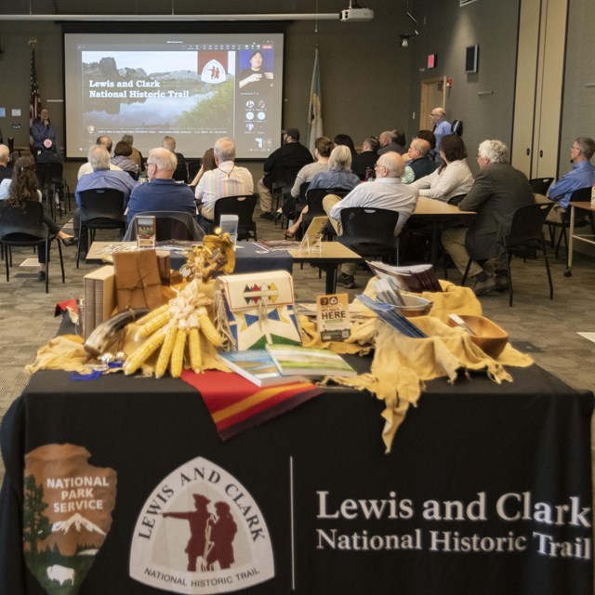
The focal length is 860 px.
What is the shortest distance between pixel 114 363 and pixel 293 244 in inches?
108

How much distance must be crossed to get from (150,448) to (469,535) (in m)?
0.86

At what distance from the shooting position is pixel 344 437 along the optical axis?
2.21 m

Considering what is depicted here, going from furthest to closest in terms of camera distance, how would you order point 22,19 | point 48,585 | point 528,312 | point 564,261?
1. point 22,19
2. point 564,261
3. point 528,312
4. point 48,585

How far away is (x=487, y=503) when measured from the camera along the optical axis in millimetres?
2240

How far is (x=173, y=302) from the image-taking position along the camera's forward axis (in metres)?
2.47

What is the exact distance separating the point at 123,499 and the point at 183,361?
0.40 meters

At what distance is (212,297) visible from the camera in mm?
2600

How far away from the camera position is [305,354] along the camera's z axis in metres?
2.40

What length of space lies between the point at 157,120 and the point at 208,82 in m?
1.15

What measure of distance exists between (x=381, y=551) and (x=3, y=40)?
48.5 feet

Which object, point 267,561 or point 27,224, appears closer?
point 267,561

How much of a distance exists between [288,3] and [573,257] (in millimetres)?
8500

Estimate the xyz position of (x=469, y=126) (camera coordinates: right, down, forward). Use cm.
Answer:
(250, -247, 1239)

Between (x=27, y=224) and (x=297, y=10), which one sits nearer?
(x=27, y=224)

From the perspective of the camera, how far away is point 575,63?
9.19 metres

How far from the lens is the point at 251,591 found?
222 centimetres

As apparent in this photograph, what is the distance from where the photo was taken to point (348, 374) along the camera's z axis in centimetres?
229

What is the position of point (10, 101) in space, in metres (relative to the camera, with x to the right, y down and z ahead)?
(-5.13, -3.50, 15.31)

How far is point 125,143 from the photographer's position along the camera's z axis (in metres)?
9.69

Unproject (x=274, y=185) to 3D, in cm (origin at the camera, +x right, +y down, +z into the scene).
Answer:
(-29, -142, 1087)

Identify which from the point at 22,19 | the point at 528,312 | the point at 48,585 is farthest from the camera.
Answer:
the point at 22,19

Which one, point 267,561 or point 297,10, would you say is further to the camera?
point 297,10
